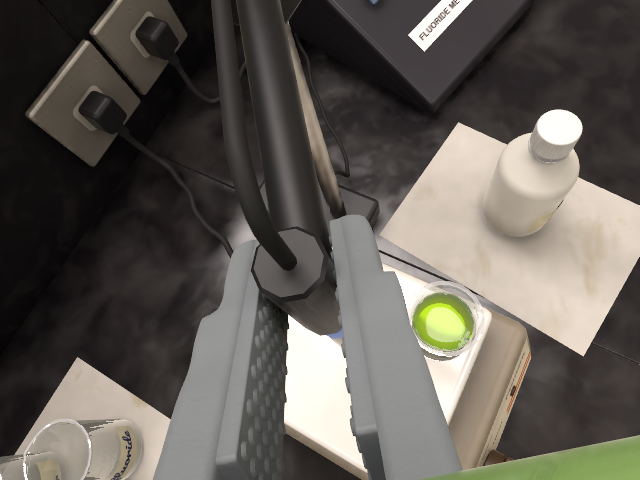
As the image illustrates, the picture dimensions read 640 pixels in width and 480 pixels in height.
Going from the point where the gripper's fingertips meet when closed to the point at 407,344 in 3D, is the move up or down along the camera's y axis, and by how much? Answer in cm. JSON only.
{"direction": "down", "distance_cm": 2.0}

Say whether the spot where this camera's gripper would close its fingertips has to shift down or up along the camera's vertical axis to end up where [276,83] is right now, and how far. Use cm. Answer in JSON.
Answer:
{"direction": "up", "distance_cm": 4.7}

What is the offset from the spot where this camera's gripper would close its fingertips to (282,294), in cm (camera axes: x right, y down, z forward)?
(-0.4, 1.4, -4.9)

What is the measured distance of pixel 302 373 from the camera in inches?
11.05

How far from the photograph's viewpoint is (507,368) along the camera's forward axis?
0.966ft

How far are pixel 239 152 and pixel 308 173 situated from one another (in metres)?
0.055

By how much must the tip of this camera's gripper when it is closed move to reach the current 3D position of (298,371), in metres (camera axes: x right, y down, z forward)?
(-0.009, 0.084, 0.135)

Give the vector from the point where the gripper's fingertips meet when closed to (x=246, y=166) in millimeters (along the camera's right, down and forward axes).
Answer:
(-8, -11, -71)

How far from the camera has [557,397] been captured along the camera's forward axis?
34.4 cm

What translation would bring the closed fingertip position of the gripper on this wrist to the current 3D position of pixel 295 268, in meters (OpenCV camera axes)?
(-0.001, 0.008, -0.048)

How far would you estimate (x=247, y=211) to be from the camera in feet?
0.253

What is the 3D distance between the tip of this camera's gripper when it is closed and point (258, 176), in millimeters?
326

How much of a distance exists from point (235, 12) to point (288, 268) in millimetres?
136

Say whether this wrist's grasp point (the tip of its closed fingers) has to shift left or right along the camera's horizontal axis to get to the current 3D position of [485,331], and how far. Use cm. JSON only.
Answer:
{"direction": "right", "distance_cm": 10.5}

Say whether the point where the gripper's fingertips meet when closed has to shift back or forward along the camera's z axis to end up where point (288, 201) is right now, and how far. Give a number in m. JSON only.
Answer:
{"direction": "back", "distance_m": 0.022}

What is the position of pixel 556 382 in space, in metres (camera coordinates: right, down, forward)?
(0.183, 0.110, 0.347)

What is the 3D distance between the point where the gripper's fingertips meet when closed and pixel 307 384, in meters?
0.160

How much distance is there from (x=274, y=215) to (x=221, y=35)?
52 mm

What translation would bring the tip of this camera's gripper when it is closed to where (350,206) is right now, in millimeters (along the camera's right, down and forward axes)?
(31, -28, 256)

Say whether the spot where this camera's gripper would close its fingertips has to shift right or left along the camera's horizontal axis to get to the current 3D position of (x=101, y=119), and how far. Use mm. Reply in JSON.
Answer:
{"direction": "left", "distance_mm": 187}
